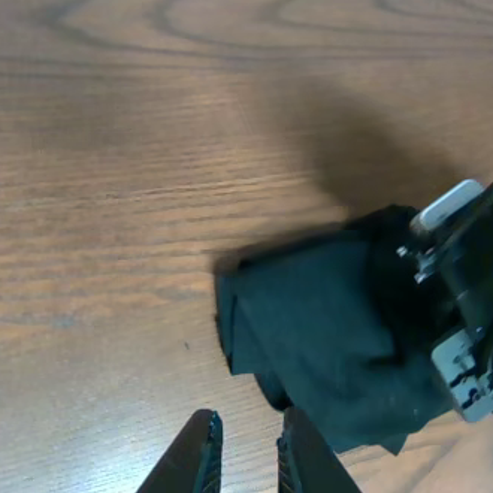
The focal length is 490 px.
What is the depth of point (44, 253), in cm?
36.2
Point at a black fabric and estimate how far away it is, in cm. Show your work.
Pixel: (329, 327)
Edge pixels: (309, 240), (355, 446)
Apparent size = sqrt((355 - 309)**2 + (446 - 240)**2) = 211 px
Physical size ~ 17.5 cm
Distance = focal length * physical size / apparent size = 490 * 17.5 / 211 = 40.6 cm
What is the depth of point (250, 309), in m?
0.386
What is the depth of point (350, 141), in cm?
46.3
